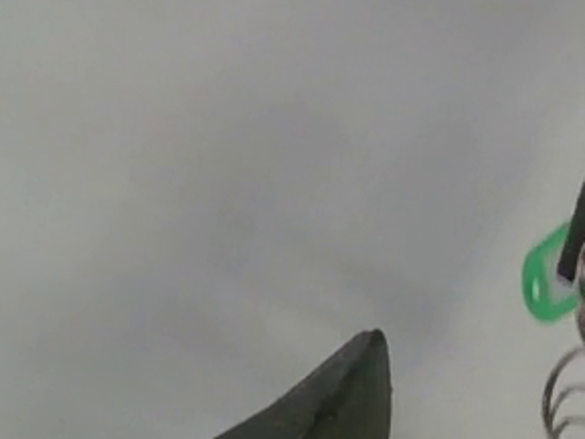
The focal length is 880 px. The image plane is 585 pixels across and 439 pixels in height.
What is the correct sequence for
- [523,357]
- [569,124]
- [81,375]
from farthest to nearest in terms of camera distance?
1. [81,375]
2. [569,124]
3. [523,357]

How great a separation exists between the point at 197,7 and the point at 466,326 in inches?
11.10

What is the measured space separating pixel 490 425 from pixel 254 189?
0.186 m

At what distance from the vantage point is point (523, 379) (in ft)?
1.234

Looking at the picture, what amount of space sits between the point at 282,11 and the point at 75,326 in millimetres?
216

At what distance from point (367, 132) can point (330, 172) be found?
3.0cm

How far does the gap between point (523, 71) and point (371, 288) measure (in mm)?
145

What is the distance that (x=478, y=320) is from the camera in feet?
1.307

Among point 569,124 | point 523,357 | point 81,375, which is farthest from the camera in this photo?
point 81,375

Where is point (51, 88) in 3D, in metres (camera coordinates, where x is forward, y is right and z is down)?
(0.577, -0.137, -0.078)

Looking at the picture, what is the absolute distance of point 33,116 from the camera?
1.869 ft

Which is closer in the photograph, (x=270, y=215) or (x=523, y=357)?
(x=523, y=357)

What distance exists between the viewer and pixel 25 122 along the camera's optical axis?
569mm

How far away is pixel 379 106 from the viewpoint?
19.02 inches

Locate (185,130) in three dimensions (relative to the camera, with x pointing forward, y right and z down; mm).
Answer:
(523, -56, -49)

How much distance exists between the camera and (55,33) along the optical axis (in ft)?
1.973

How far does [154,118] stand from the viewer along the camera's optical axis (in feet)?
1.757

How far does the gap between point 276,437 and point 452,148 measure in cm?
36.7

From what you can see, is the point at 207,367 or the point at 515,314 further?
the point at 207,367

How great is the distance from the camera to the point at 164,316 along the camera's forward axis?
464 mm

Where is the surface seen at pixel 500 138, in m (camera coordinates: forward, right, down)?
(0.444, 0.107, -0.042)

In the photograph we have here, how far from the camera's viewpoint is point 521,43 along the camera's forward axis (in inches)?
18.53
